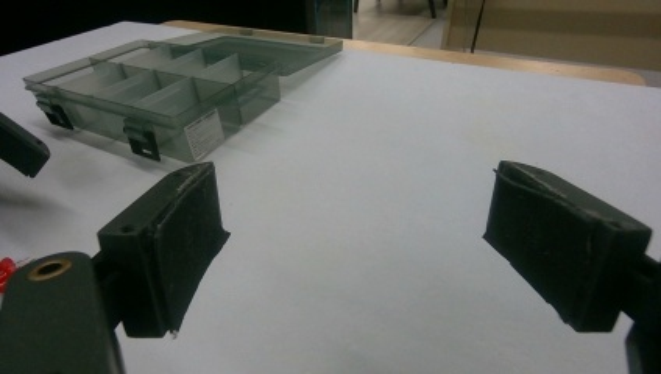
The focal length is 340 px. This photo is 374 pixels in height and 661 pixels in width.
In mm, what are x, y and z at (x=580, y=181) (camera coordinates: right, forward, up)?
(168, 225, 3)

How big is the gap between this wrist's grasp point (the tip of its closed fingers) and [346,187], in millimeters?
122

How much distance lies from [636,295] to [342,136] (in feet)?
0.77

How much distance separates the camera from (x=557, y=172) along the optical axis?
23.4cm

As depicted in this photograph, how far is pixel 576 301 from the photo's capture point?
0.07 m

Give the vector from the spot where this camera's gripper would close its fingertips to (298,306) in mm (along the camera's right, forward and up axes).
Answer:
(-24, 54, -52)

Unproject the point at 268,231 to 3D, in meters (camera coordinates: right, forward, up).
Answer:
(-0.037, 0.206, -0.027)

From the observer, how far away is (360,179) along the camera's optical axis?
0.24 meters

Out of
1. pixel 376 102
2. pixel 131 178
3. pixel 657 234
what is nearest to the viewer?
pixel 657 234

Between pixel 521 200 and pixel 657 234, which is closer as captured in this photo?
pixel 521 200

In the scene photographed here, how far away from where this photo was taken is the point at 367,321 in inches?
6.22

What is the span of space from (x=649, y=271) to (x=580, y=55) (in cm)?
156.8

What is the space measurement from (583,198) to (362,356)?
0.11m

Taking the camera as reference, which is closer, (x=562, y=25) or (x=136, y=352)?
(x=136, y=352)

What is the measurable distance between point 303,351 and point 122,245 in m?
0.11

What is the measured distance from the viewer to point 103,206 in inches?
9.10

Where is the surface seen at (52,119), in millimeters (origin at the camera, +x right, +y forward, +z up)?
(-254, 307, 62)

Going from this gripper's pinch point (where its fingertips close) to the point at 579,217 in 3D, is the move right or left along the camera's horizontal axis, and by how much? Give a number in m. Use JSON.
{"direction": "right", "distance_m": 0.044}

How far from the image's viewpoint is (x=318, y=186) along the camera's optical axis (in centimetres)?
23.7

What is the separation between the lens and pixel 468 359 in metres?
0.14

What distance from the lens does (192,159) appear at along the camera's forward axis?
260 millimetres

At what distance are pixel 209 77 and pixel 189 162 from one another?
0.316 ft

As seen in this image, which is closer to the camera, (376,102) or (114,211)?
(114,211)

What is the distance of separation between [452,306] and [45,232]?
0.25 m

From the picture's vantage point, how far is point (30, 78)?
0.31m

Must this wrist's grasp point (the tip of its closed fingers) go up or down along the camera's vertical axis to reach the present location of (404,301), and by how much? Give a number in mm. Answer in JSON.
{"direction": "down", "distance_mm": 49}

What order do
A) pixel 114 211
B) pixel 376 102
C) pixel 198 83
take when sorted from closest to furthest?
1. pixel 114 211
2. pixel 198 83
3. pixel 376 102
